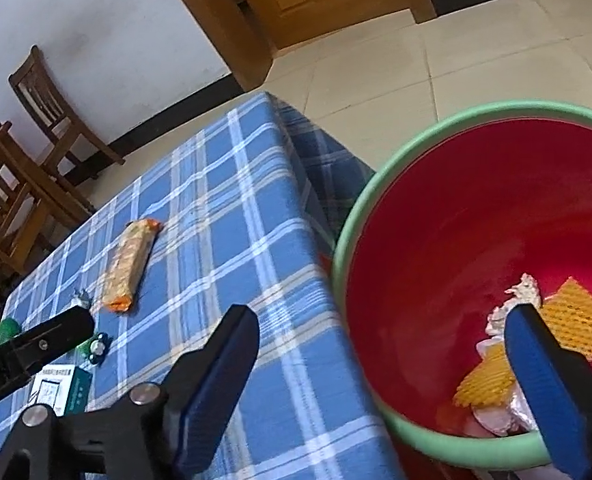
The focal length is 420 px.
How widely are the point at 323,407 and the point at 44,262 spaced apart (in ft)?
1.81

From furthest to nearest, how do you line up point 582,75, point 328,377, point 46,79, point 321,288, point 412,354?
point 46,79 → point 582,75 → point 412,354 → point 321,288 → point 328,377

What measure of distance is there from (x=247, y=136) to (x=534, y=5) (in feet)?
4.87

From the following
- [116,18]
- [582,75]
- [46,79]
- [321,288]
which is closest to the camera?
[321,288]

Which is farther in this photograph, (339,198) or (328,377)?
(339,198)

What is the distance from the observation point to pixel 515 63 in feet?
3.61

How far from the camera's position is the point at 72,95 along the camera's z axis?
84.40 inches

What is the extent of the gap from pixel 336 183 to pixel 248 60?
5.322ft

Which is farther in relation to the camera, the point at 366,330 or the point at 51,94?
the point at 51,94

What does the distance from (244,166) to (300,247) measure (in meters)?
0.14

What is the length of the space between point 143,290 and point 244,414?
17.8cm

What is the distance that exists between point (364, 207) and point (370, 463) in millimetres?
192

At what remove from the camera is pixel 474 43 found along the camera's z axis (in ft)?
4.17

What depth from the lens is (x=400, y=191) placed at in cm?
31.8

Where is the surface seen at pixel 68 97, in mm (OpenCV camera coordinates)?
(-1414, -795, 2163)

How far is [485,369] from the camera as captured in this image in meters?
0.35

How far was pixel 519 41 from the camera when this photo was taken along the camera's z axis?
45.37 inches

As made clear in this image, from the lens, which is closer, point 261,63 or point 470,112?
point 470,112

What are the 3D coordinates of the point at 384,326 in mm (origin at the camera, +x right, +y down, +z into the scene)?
(70, 72, 332)

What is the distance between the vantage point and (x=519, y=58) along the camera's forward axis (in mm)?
1106

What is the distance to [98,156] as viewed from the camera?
249.8cm

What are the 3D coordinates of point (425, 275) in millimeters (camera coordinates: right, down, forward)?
(118, 33, 371)

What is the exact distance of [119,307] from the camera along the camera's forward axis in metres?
0.34
